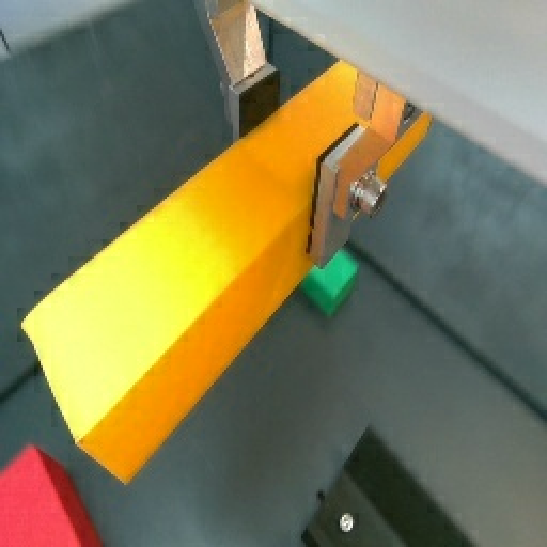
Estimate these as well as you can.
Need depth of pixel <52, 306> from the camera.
The distance from the camera to pixel <52, 306> is 11.0 centimetres.

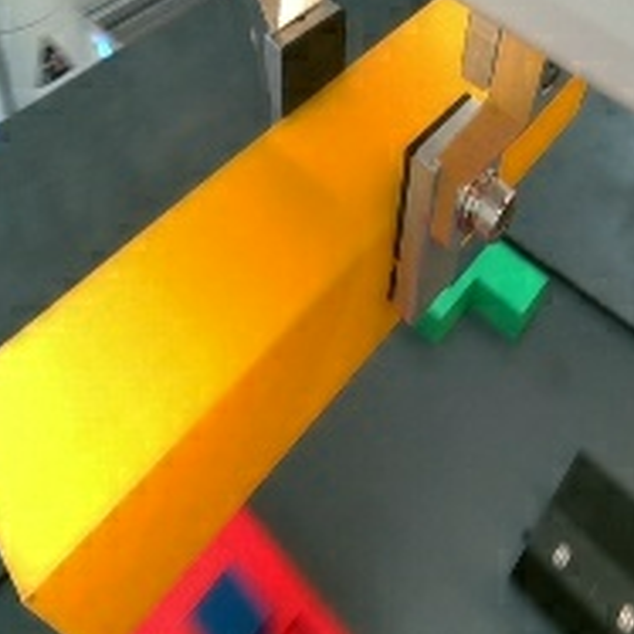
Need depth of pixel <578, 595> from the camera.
The distance from the camera to pixel <578, 595> is 33.1 centimetres.

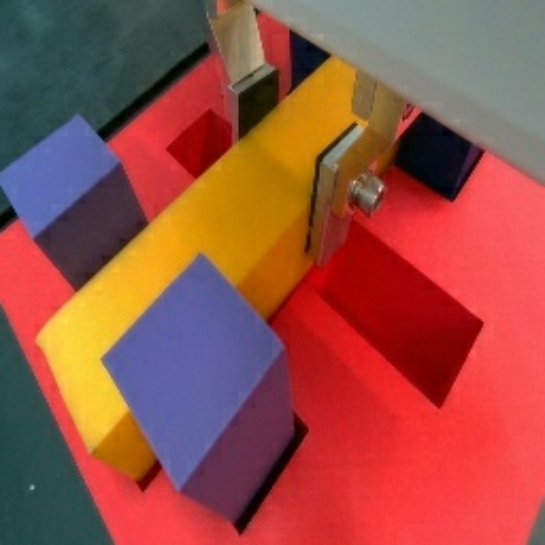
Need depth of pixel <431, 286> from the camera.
The distance from the camera to pixel <431, 286> is 13.7 centimetres.

